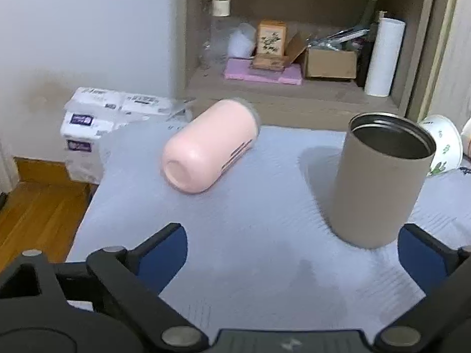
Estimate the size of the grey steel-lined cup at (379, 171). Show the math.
True size ≈ 12.0 cm
Edge pixels: (354, 244), (399, 117)
Size in pixels = √((399 - 354)² + (244 - 117)²) = 135 px
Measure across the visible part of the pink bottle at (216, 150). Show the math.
True size ≈ 5.9 cm
Edge pixels: (189, 123), (231, 165)
Size in pixels = √((231 - 189)² + (165 - 123)²) = 59 px
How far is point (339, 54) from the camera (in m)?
0.855
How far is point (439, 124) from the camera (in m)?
0.422
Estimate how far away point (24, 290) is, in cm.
7.4
